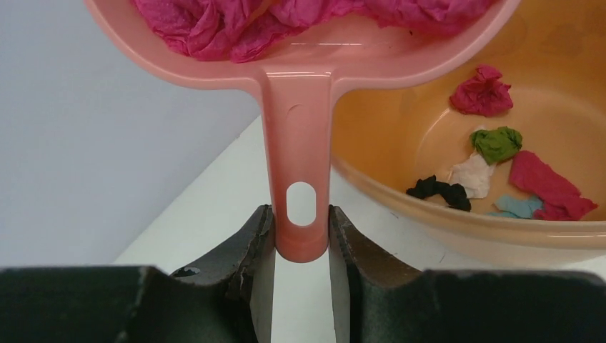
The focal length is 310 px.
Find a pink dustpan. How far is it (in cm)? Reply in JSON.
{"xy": [348, 56], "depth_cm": 11.8}
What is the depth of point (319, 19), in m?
0.115
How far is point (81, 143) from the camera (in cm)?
38.3
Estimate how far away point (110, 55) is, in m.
0.345
